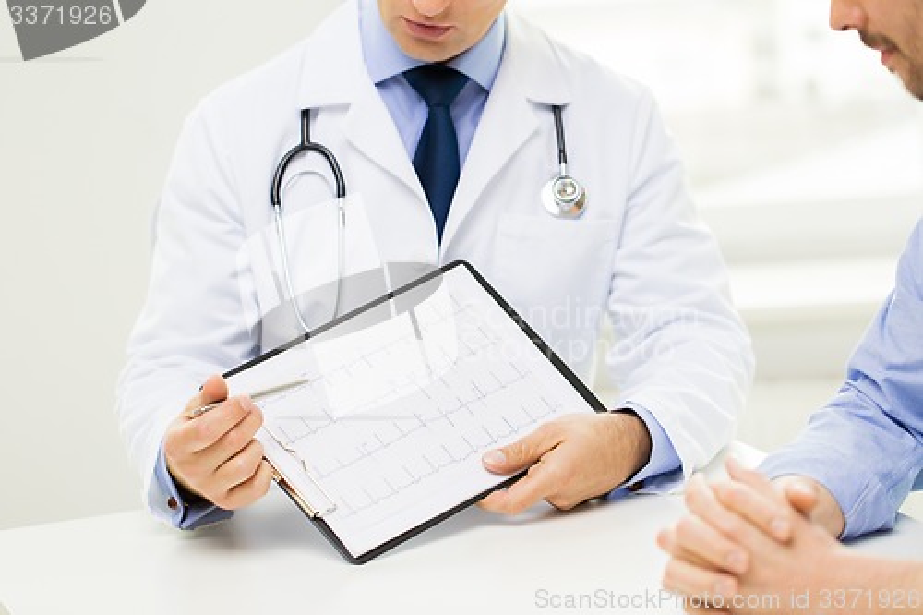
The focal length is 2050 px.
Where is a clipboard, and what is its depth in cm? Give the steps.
Position in the image: (407, 409)
Edges: (274, 475), (539, 338)
Apparent size = sqrt((539 - 274)**2 + (475 - 338)**2) = 298 px
Actual size ~ 30.5 cm
Distance from the camera = focal length * actual size / apparent size = 2050 * 30.5 / 298 = 209.8 cm
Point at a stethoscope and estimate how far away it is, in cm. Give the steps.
Position in the image: (551, 198)
Edges: (274, 217), (580, 183)
Apparent size = sqrt((580 - 274)**2 + (217 - 183)**2) = 308 px
Actual size ~ 35.7 cm
Distance from the camera = focal length * actual size / apparent size = 2050 * 35.7 / 308 = 237.6 cm
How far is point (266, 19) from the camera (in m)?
2.878
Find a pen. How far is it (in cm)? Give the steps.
Position in the image: (251, 396)
Edges: (187, 414), (309, 379)
Apparent size = sqrt((309 - 187)**2 + (414 - 379)**2) = 127 px
Actual size ~ 12.7 cm
Distance from the camera = focal length * actual size / apparent size = 2050 * 12.7 / 127 = 205.0 cm
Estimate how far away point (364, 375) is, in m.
2.115
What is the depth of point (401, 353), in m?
2.137
